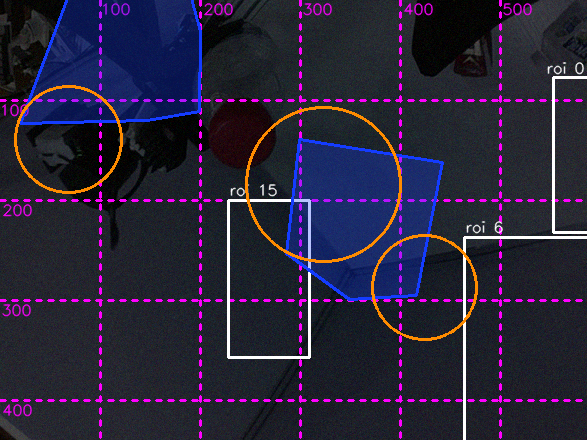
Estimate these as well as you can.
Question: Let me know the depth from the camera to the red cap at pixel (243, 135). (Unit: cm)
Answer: 14.2

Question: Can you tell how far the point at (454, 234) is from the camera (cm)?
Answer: 67.4

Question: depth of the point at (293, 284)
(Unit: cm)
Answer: 87.2

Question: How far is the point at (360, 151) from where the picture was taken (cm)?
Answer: 65.6

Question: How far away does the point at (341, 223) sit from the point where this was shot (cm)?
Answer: 84.3

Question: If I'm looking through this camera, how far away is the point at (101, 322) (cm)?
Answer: 56.2

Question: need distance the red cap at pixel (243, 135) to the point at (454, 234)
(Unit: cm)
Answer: 66.1

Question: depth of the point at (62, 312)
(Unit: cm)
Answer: 51.5

